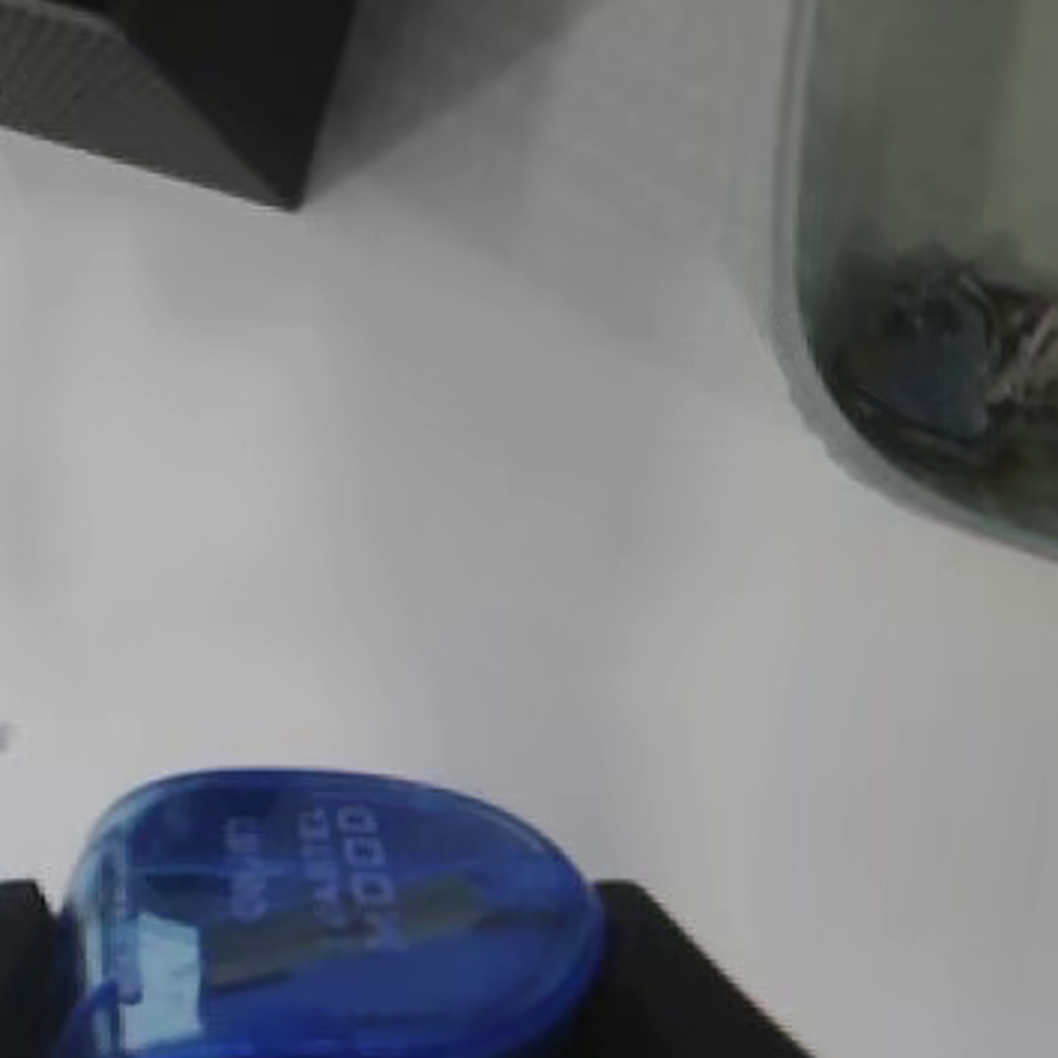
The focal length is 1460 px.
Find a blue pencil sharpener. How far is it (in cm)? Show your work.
Location: (324, 1008)
Edge pixels: (75, 1006), (564, 1025)
Apparent span = sqrt((564 - 75)**2 + (1025 - 1006)**2) = 489 px
Physical span ~ 3.3 cm
Distance = focal length * physical span / apparent span = 1460 * 3.3 / 489 = 9.9 cm
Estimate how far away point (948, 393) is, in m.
0.256
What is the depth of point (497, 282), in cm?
28.9
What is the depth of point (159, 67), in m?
0.209
